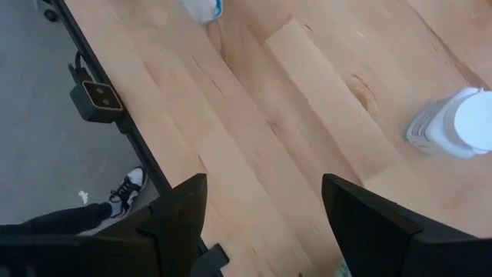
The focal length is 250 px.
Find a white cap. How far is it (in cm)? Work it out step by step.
Pixel: (473, 111)
Opposite edges: (472, 95), (472, 147)
Apparent size = 147 − 95 = 52 px
True size ≈ 3.4 cm
Distance = focal length × true size ÷ apparent size = 250 × 3.4 ÷ 52 = 16.3 cm
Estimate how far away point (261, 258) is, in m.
0.289
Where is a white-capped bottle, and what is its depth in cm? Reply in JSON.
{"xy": [450, 128], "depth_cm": 17.4}
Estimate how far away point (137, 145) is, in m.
0.342
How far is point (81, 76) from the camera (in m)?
0.328
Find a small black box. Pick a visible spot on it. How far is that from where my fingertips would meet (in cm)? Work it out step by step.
Where the fingertips would meet: pixel (268, 182), depth ≈ 10.9 cm
Small black box: pixel (94, 97), depth ≈ 30.7 cm
Ahead = object depth − fingertip depth = 30.7 − 10.9 = 19.8 cm
Right of the fingertips ≈ -19.4 cm
Down from the fingertips ≈ -7.0 cm
Straight-line distance = √(ahead² + right² + down²) = √(19.8² + (-19.4)² + (-7.0)²) = 28.6 cm
